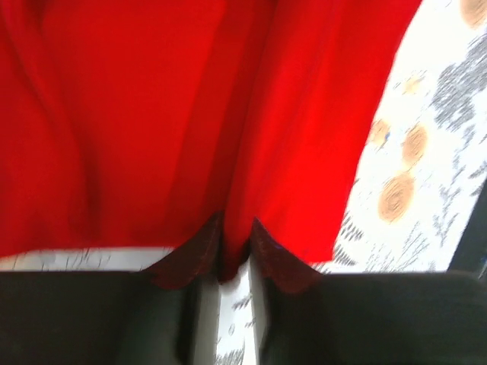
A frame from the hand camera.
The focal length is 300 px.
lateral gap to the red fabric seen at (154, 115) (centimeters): left by 3.3
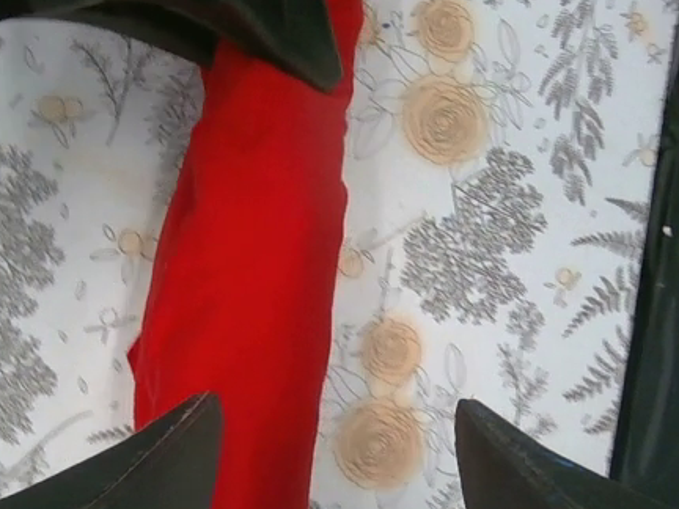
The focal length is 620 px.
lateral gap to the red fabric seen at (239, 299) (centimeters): left by 3.1
